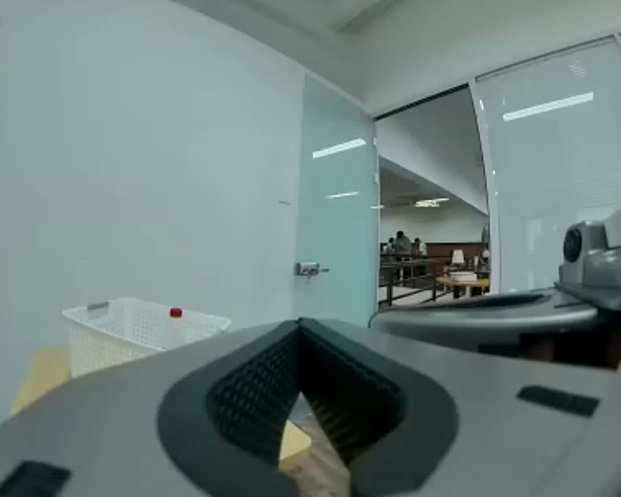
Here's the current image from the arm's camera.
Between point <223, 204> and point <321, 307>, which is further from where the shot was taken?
point <321, 307>

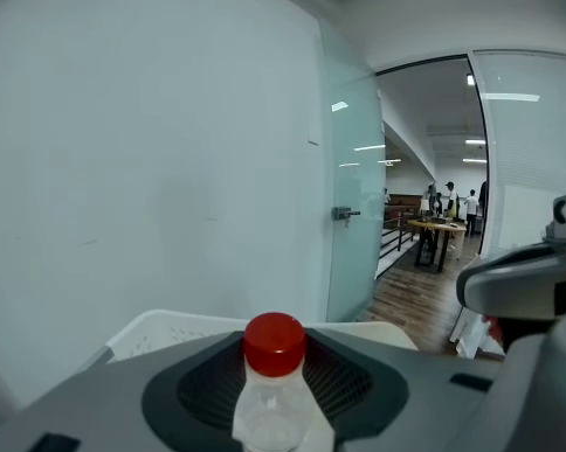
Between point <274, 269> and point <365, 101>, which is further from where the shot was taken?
point <365, 101>

